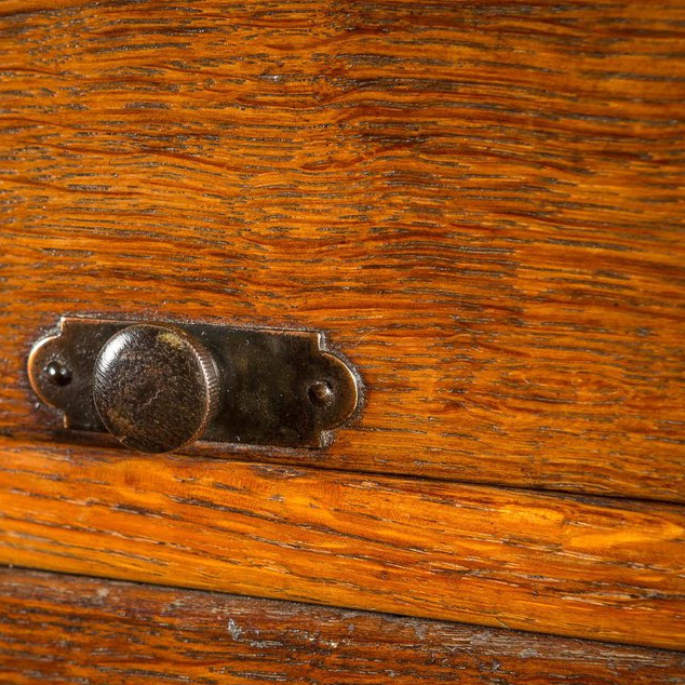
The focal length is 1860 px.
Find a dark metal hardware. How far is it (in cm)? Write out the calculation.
Location: (193, 384)
Endpoints: (28, 371), (362, 397)
Size in pixels = sqrt((362 - 28)^2 + (397 - 371)^2) = 335 px
Real size ≈ 5.0 cm
Distance = focal length * real size / size in pixels = 1860 * 5.0 / 335 = 27.8 cm
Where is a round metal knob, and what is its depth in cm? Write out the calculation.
Location: (155, 387)
Endpoints: (118, 331), (190, 442)
Size in pixels = sqrt((190 - 118)^2 + (442 - 331)^2) = 132 px
Real size ≈ 2.0 cm
Distance = focal length * real size / size in pixels = 1860 * 2.0 / 132 = 28.2 cm
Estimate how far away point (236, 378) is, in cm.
27.8
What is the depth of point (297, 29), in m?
0.265
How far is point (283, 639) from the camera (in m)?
0.283
